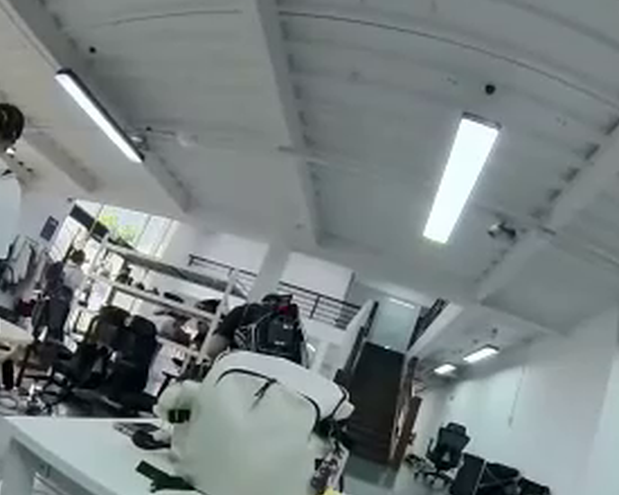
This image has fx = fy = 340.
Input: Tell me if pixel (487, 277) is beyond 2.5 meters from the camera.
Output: yes
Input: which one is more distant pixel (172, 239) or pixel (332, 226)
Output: pixel (172, 239)
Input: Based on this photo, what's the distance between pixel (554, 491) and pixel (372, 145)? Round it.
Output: 3.6 meters
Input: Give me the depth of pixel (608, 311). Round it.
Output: 2.7 meters
